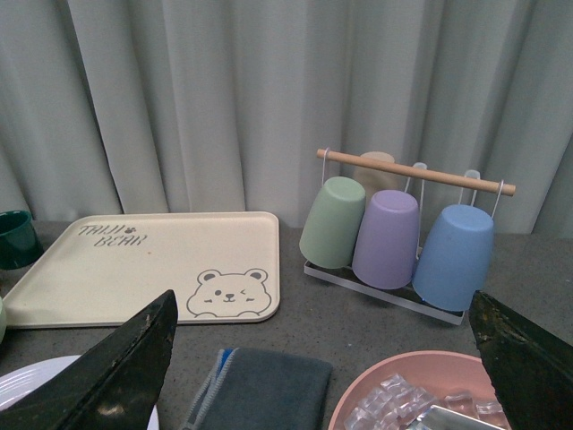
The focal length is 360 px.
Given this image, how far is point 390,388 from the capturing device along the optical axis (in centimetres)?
29.7

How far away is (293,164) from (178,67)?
228mm

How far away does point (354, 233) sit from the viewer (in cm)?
44.9

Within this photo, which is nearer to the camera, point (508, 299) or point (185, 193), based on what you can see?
point (508, 299)

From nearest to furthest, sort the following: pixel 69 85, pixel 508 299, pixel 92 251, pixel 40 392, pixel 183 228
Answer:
pixel 40 392
pixel 508 299
pixel 69 85
pixel 92 251
pixel 183 228

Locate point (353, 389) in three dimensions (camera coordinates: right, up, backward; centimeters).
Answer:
(5.2, -13.3, -27.8)

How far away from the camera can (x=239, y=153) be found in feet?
2.033

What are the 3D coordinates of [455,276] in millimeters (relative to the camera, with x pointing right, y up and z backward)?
(184, -62, -388)

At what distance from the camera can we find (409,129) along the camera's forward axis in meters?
0.572

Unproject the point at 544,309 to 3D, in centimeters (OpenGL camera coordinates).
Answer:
(35.3, -12.3, -48.3)

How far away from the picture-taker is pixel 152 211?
677 mm

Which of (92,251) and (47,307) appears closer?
(47,307)

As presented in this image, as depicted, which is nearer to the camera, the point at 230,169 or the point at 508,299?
the point at 508,299

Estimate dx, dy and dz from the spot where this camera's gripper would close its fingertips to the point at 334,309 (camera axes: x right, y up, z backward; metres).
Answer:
(0.056, -0.100, -0.383)

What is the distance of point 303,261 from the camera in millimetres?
579

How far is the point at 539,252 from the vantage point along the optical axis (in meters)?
0.602

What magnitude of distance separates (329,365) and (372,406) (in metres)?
0.098

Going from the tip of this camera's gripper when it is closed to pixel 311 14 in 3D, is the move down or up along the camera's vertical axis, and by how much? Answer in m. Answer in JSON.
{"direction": "up", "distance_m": 0.301}

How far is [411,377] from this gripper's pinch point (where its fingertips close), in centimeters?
25.5

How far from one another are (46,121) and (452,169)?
26.76 inches

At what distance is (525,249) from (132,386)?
696mm

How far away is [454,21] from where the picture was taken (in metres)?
0.522

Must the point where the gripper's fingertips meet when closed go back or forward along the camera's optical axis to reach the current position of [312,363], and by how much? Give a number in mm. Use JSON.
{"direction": "forward", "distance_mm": 282}

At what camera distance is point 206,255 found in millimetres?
587

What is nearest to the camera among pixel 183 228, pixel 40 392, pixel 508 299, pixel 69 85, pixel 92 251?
pixel 40 392

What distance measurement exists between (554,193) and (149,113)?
70.8cm

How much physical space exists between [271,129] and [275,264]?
21.9 centimetres
